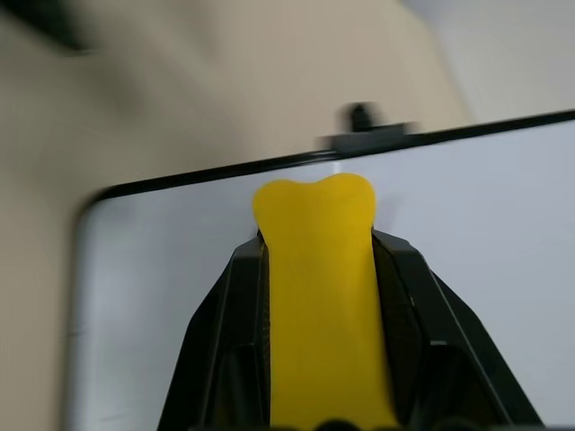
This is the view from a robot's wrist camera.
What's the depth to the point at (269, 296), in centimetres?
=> 8.2 centimetres
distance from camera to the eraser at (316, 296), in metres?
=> 0.084 metres
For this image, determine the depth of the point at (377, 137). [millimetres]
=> 119 millimetres
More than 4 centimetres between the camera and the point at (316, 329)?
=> Yes
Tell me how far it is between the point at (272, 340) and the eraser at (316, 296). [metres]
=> 0.014 metres
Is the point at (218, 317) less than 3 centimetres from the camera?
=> No
